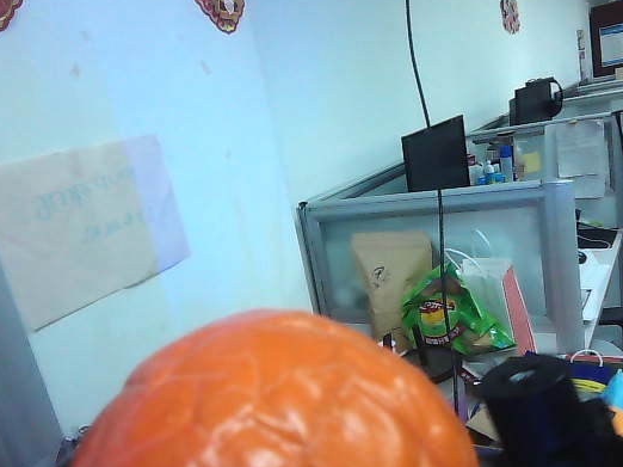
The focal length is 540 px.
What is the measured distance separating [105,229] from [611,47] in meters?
5.476

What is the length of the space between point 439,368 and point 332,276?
18.98 inches

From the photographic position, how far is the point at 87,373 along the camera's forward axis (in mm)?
766

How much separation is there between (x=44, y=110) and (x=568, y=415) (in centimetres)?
71.5

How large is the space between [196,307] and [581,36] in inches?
212.14

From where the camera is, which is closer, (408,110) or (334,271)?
(334,271)

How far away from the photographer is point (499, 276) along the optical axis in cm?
100.5

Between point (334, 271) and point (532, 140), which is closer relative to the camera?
point (334, 271)

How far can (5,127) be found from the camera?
699 millimetres

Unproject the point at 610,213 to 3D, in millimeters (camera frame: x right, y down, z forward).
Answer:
(1141, -77, 2048)

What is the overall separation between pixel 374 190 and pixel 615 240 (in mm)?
940

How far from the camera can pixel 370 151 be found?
1.782 m

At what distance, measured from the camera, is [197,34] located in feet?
3.215

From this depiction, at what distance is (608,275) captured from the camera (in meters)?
1.551

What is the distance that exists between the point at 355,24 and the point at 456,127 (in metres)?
0.497

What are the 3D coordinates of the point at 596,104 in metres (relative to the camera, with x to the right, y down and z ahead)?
(1.345, -0.609, 2.556)

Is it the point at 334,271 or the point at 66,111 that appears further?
the point at 334,271

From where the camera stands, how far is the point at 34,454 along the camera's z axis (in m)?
0.798

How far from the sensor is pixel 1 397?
0.795 metres

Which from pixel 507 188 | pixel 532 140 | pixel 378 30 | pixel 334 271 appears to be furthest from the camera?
pixel 532 140

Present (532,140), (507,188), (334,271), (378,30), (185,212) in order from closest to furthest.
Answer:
(185,212), (507,188), (334,271), (378,30), (532,140)

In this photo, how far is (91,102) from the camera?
80.1cm

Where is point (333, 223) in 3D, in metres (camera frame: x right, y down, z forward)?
(0.055, -0.024, 1.336)
